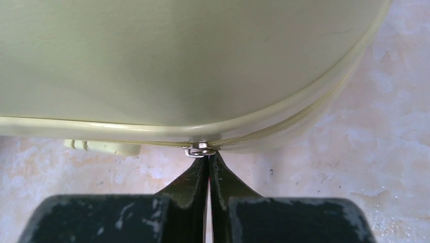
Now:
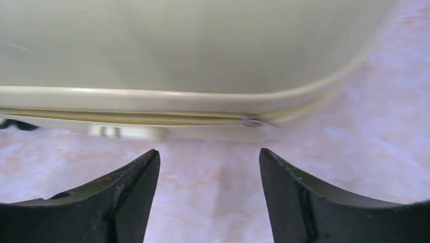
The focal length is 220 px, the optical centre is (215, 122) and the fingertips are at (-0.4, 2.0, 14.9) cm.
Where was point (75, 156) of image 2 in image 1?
[80, 160]
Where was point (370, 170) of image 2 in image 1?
[402, 183]
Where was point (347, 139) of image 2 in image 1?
[371, 142]
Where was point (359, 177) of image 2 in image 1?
[384, 192]
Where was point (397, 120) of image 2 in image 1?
out of view
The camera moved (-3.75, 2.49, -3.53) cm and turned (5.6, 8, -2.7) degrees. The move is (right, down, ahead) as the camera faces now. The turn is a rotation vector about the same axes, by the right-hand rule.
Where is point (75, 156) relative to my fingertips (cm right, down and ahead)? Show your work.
Same point in image 1: (80, 160)
Lens distortion: small
With the camera's turn undone = (80, 160) rotated by (-5.6, -8, 2.7) degrees = (27, 180)
Disparity in x = 27 - 75 = -48 px
Pixels from centre = 27 - 215 = -188 px
Depth = (focal length * move right - pixels from centre * move ahead) / disparity = (220 * (-3.75) - (-188) * (-3.53)) / (-48) = (-825 - 663.64) / (-48) = -1488.64 / (-48) = 31.0 cm
Right of the camera ~ -20.0 cm
Down from the camera ~ 4.8 cm
Offset = (right, down, depth) - fingertips = (-20.0, 4.8, 31.0) - (-0.4, 2.0, 14.9) = (-19.6, 2.8, 16.1) cm
Between the fingers? no
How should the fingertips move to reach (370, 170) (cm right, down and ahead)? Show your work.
Same point in image 1: (402, 183)
Lens distortion: small
With the camera's turn undone = (402, 183) rotated by (-5.6, -8, 2.7) degrees = (356, 207)
Disparity in y = 207 - 170 = 37 px
Pixels from centre = 207 - 122 = 85 px
Depth = (focal length * move down - pixels from centre * move ahead) / disparity = (220 * 2.49 - 85 * (-3.53)) / 37 = (547.8 - (-300.05)) / 37 = 847.85 / 37 = 22.9 cm
Right of the camera ~ 16.4 cm
Down from the camera ~ 5.1 cm
Offset = (right, down, depth) - fingertips = (16.4, 5.1, 22.9) - (-0.4, 2.0, 14.9) = (16.8, 3.1, 8.0) cm
Between the fingers? no
